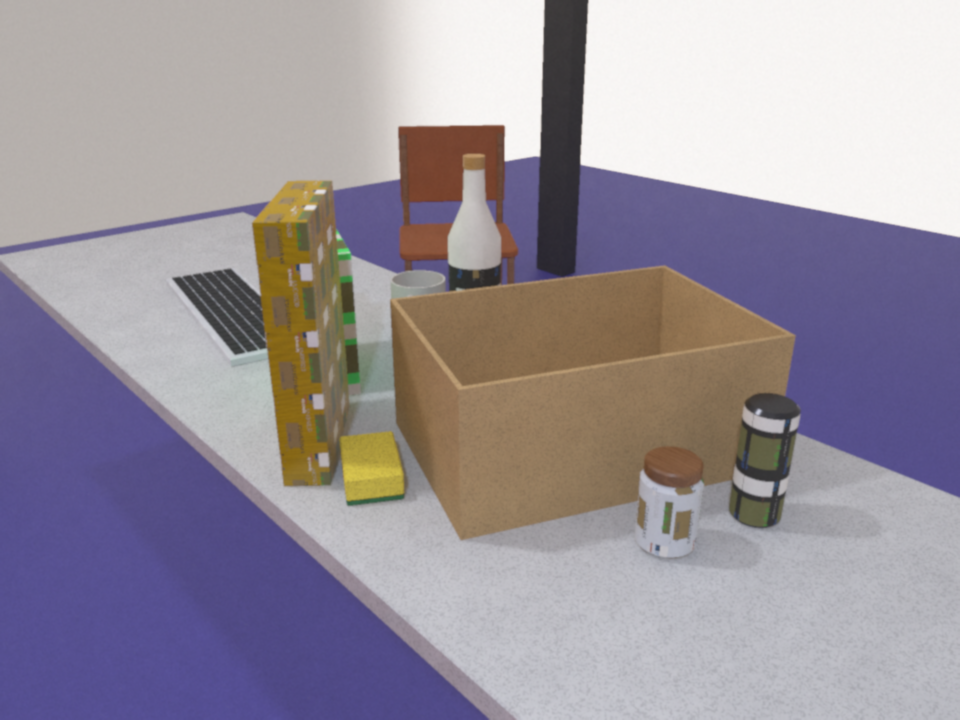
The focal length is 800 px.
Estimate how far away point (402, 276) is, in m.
1.330
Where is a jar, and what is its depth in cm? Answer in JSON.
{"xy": [669, 502], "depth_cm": 75.3}
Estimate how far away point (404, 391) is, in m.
0.960
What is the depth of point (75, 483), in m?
2.377
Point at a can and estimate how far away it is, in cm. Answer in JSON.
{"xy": [763, 459], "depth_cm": 79.3}
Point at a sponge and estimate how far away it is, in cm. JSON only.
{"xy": [371, 468], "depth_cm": 87.3}
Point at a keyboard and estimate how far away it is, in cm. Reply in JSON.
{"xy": [225, 312], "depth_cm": 135.9}
